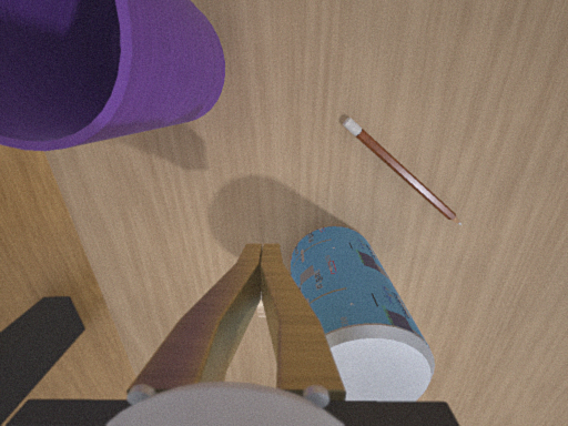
the can located at x=362, y=316 depth estimate (meters) ... 0.122
farther one between the mug located at x=81, y=69 and the pencil located at x=399, y=169 ... pencil
true distance the can located at x=362, y=316 to the surface at x=462, y=74 (meters) ... 0.171
